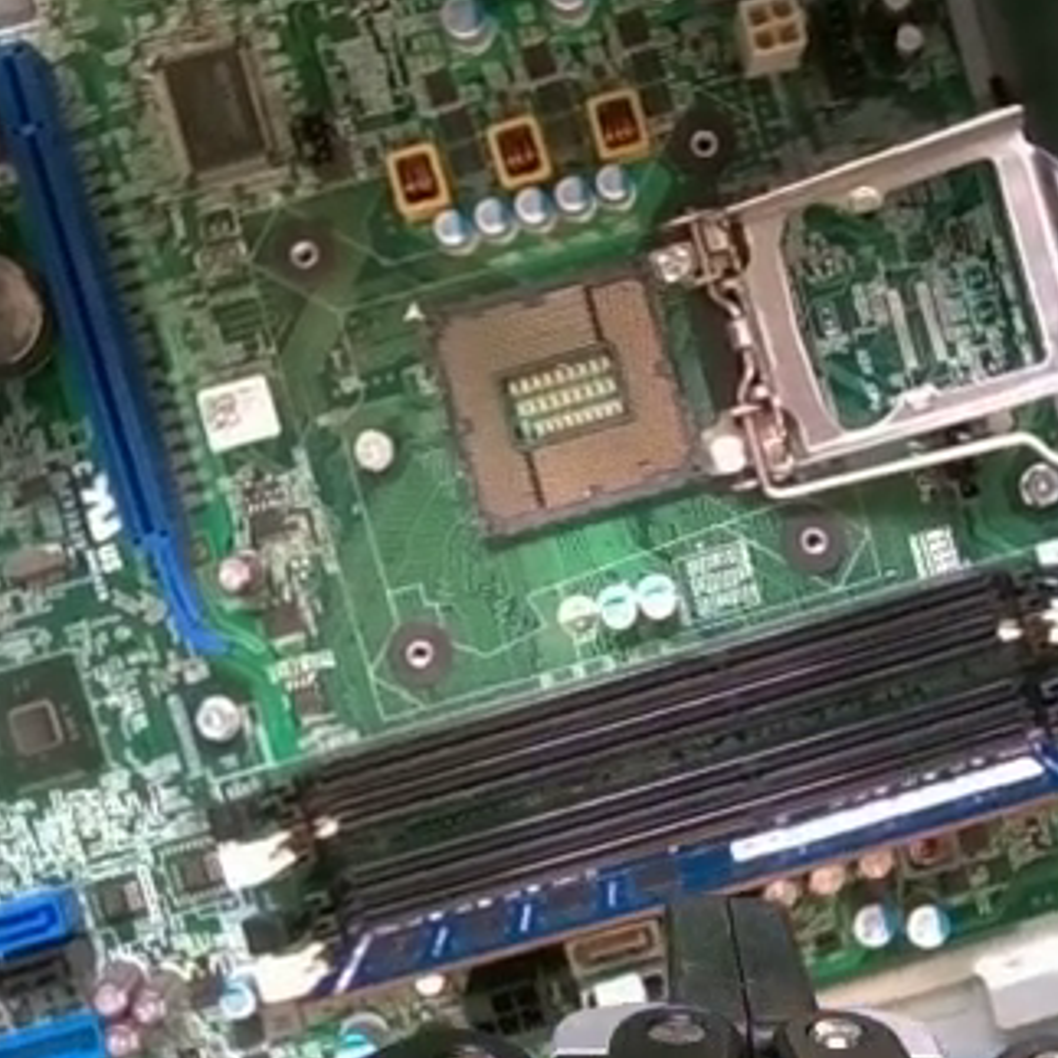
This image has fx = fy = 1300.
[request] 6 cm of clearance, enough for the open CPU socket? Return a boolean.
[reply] true
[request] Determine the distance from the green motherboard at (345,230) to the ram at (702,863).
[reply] Approximately 12.9 cm.
